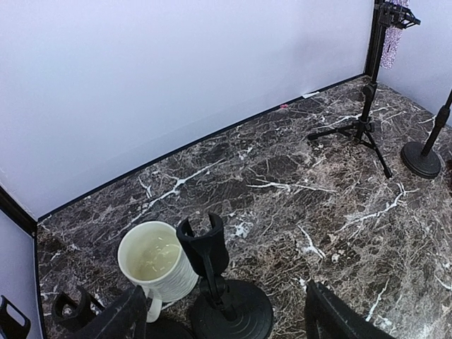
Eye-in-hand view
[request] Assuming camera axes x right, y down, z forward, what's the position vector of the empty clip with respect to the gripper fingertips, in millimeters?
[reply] [-14, 4, 92]
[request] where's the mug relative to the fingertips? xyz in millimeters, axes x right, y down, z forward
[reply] [-104, 90, 263]
